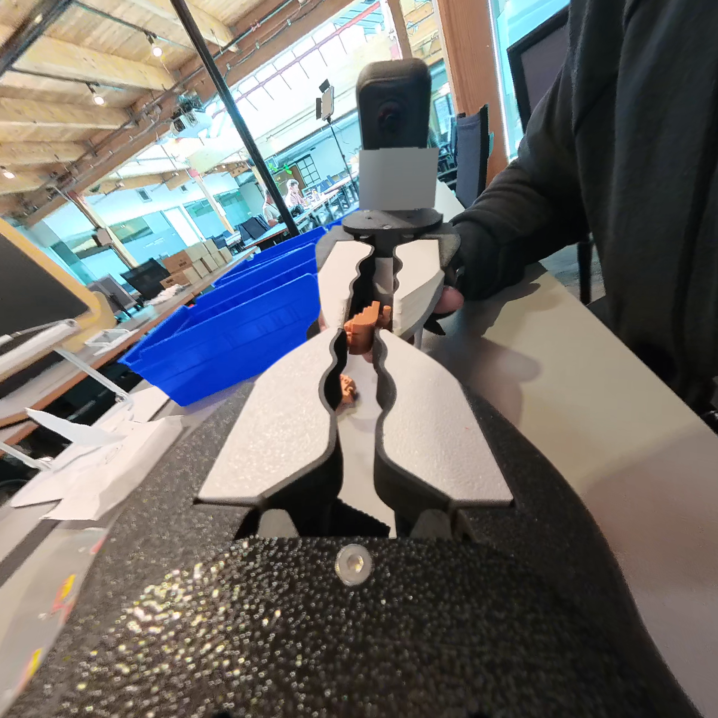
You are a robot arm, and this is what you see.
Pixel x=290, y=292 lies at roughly 0.369 m from the camera.
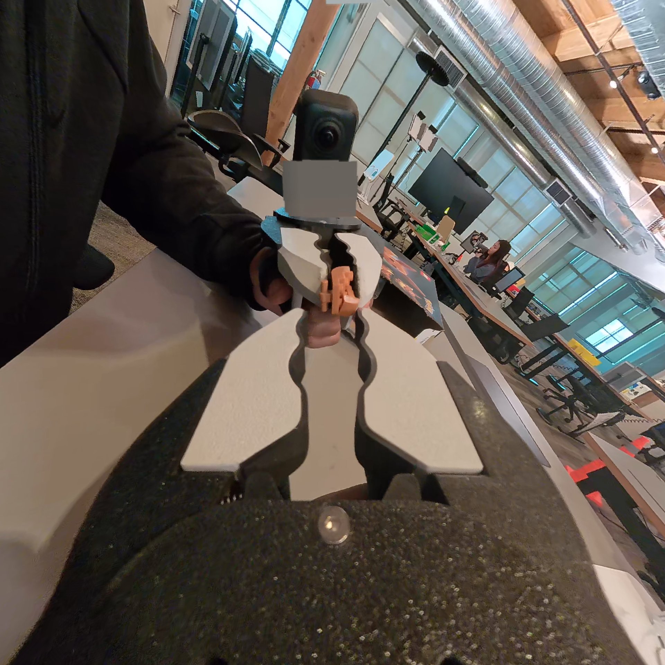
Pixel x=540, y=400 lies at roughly 4.049 m from the camera.
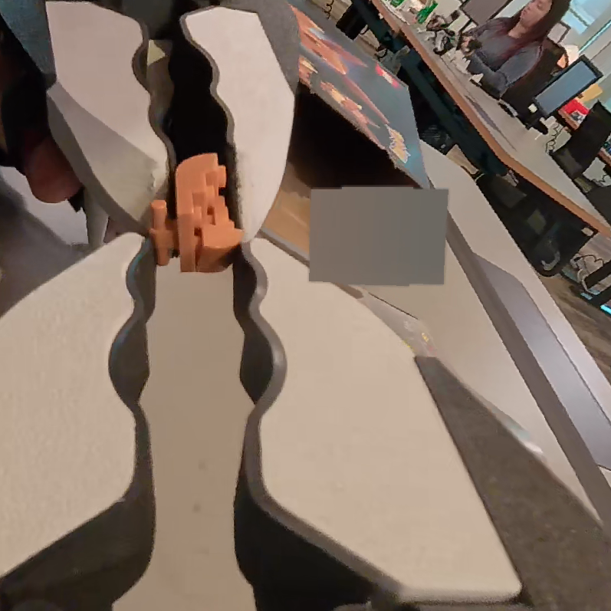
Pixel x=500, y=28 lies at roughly 3.470 m from the camera.
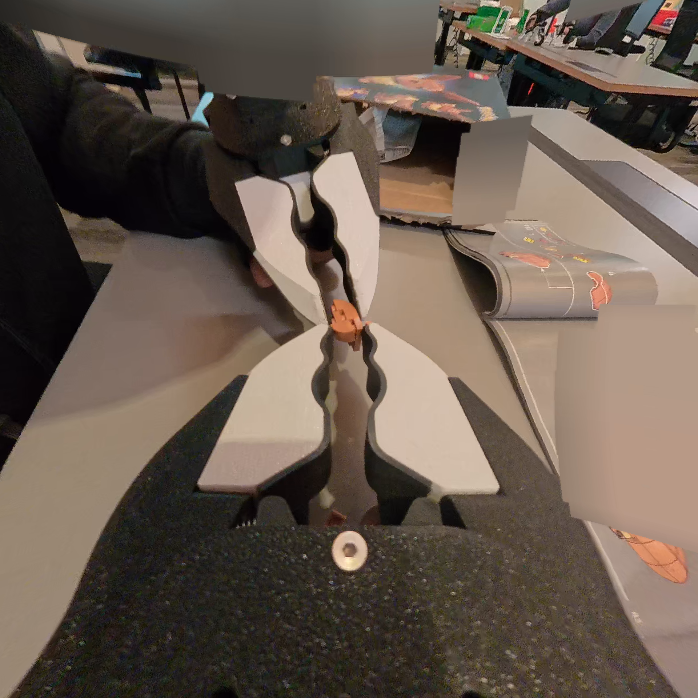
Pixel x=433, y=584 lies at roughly 0.046 m from the camera.
